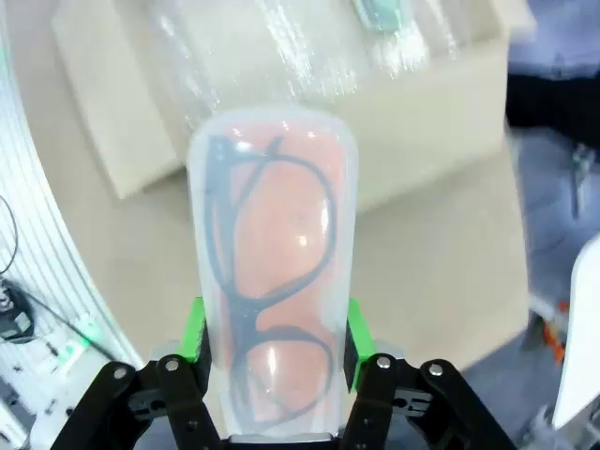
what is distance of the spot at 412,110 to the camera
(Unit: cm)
30.2 centimeters.
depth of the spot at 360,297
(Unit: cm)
44.0 centimeters.
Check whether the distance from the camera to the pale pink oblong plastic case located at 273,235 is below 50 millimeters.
No.
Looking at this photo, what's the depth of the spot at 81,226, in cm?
37.4 centimeters.
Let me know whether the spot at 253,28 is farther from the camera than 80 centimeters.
No.
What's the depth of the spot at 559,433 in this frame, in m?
1.646 meters.
